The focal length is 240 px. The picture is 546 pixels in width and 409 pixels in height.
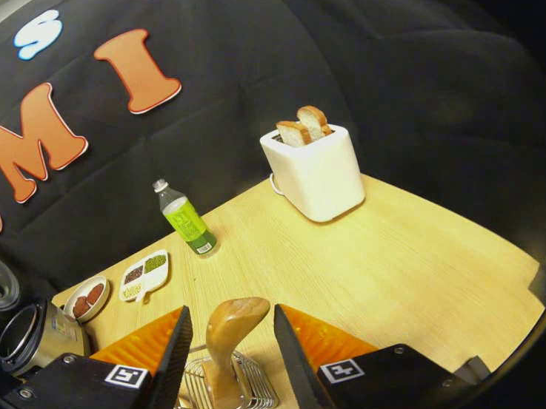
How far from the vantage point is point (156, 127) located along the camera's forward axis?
1.881 feet

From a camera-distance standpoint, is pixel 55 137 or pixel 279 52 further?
pixel 279 52

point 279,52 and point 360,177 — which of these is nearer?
point 360,177

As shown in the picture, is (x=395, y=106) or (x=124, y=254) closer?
(x=395, y=106)

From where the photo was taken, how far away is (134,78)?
1.583ft

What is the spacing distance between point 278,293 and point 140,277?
377mm

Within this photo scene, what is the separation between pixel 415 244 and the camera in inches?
11.78

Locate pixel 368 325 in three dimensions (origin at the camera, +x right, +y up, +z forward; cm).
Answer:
(12.2, -16.0, 23.0)

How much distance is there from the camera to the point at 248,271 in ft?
1.329

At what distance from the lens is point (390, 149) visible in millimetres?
704

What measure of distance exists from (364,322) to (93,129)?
0.777 metres

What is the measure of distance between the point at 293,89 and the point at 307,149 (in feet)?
1.525

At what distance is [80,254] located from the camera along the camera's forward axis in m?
0.621

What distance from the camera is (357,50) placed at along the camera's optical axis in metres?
0.530

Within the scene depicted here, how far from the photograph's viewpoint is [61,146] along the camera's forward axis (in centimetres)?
46.2

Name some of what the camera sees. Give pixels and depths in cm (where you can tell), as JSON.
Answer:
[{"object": "green bottle", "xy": [184, 219], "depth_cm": 44.0}, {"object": "wooden spoon", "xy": [228, 347], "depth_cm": 12.1}, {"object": "white toaster", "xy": [317, 169], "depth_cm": 35.1}, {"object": "rice cooker", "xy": [35, 336]}, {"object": "wire chopstick holder", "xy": [232, 395]}]

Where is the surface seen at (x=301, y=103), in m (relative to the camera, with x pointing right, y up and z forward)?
(0.105, 0.369, 0.701)

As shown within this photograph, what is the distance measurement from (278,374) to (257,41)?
2.837ft
